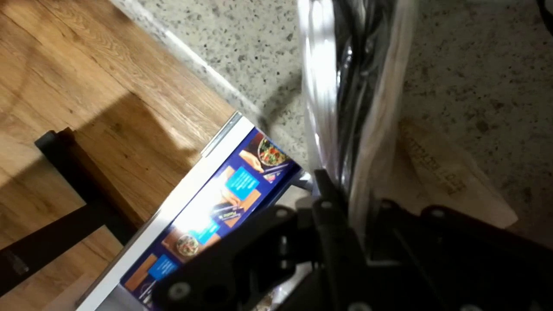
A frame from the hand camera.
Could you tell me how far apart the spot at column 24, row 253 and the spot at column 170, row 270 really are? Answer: About 0.574 metres
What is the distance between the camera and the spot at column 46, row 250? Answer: About 0.748 metres
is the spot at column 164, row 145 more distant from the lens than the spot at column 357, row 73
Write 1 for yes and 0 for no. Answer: 1
